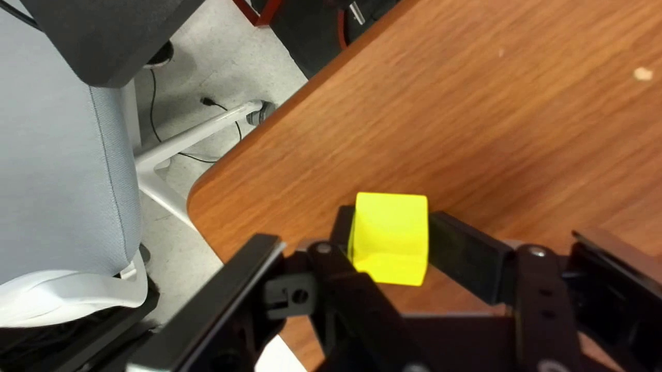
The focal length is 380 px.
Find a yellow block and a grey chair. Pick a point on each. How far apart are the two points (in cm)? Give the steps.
Yellow block: pixel (390, 240), depth ≈ 14.3 cm
Grey chair: pixel (62, 170), depth ≈ 56.4 cm
Difference in the image plane ≈ 42.2 cm
Depth difference = 56.4 - 14.3 = 42.1 cm
Total distance = sqrt(difference in the image plane^2 + depth difference^2) = sqrt(42.2^2 + 42.1^2) = 59.6 cm
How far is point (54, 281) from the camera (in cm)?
46.6
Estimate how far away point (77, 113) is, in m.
0.539
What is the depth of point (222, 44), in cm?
93.4
